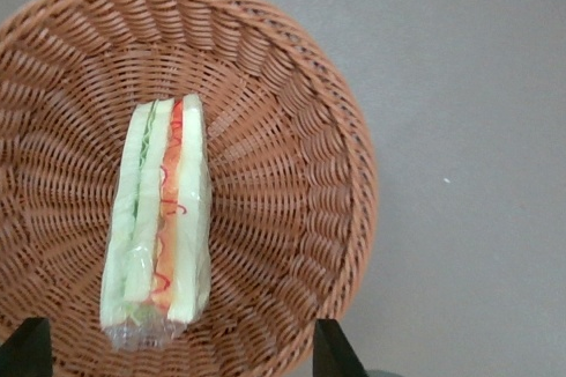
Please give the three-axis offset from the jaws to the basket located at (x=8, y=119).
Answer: Should be 13.5 cm left, 7.0 cm up and 16.5 cm forward.
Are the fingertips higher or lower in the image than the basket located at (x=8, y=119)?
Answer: The fingertips are lower in the image.
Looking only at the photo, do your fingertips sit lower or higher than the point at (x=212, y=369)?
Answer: The fingertips are higher in the photo.
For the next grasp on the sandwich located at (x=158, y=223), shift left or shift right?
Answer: Left, that's it.
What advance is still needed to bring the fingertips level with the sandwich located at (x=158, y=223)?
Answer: Approximately 8.3 cm.
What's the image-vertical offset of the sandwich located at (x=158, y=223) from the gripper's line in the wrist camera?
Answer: Looks like 1.6 cm up.
